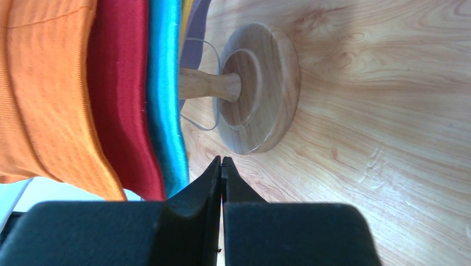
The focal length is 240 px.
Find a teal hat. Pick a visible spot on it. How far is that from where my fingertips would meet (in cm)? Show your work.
Where the fingertips would meet: at (223, 162), depth ≈ 14.9 cm
Teal hat: at (162, 94), depth ≈ 13.3 cm
Forward = object depth - fingertip depth = 13.3 - 14.9 = -1.6 cm
Right of the fingertips ≈ -3.3 cm
Down from the fingertips ≈ -4.0 cm
Total distance = √(forward² + right² + down²) = √((-1.6)² + (-3.3)² + (-4.0)²) = 5.4 cm
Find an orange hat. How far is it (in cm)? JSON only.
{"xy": [39, 94], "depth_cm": 13.2}
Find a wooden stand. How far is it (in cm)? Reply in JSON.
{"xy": [261, 83], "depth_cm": 24.8}
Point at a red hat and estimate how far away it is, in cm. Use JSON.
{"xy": [119, 94], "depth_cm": 13.4}
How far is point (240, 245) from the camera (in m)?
0.03
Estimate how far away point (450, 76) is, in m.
0.13
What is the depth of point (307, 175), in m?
0.22
